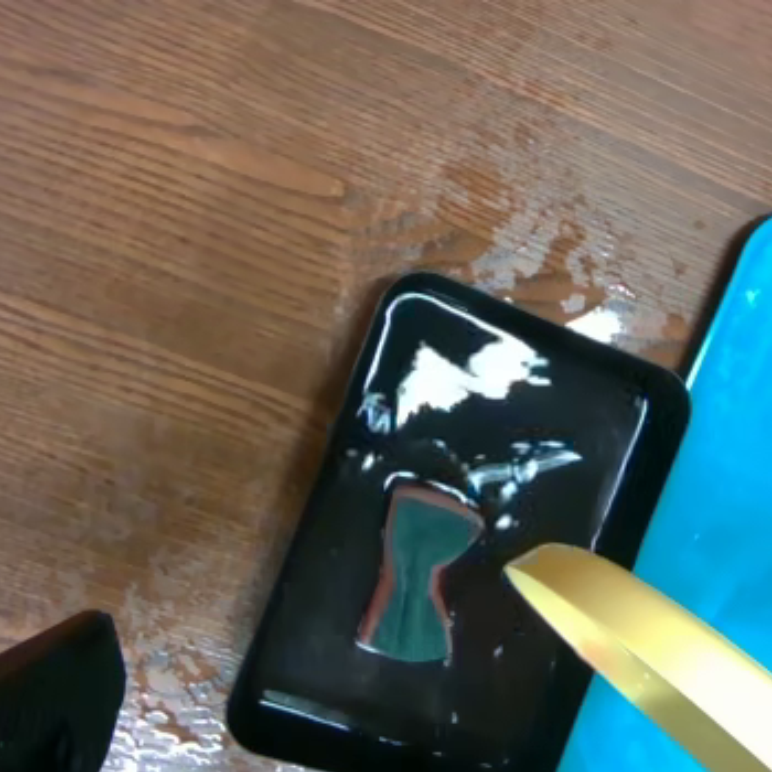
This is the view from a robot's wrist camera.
To reach the black tray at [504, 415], the hand has to go right.
The approach depth from the fingertips to the black tray is about 30.6 cm.
